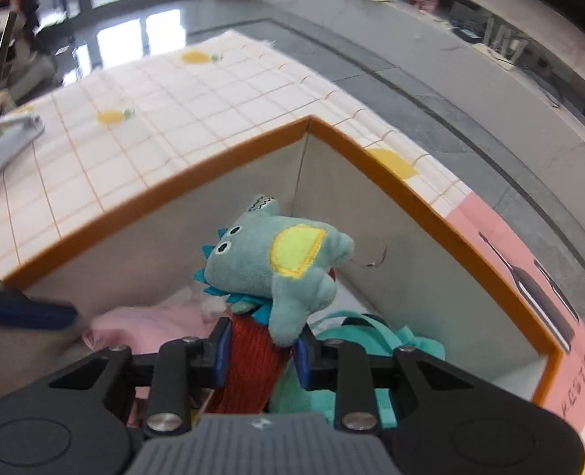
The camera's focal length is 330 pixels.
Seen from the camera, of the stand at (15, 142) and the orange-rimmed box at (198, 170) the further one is the stand.
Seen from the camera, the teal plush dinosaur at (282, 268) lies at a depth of 0.119 m.
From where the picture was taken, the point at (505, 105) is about 1.120 m away.
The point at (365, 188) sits 0.199 m from the camera.
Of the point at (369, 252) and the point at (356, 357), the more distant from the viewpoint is the point at (369, 252).
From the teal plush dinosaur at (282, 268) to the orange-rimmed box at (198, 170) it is 0.078 m.
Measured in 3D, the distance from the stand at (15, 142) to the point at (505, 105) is 1.568 m.
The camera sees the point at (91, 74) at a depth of 0.407 m.
